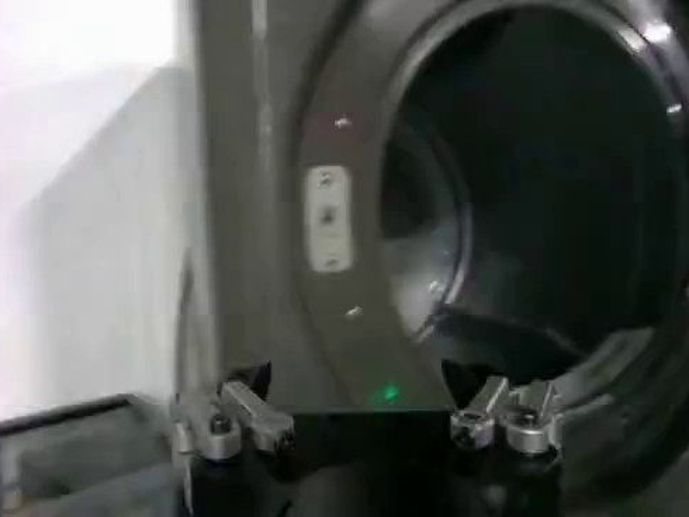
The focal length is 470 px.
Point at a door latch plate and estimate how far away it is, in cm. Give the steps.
Location: (329, 218)
Endpoints: (326, 166), (330, 271)
Apparent size = √((330 − 326)² + (271 − 166)²) = 105 px
Physical size ≈ 8.3 cm
Depth = focal length × physical size ÷ apparent size = 470 × 8.3 ÷ 105 = 37.2 cm
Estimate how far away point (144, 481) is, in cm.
57.9
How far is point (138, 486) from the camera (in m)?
0.575
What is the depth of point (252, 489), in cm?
12.2
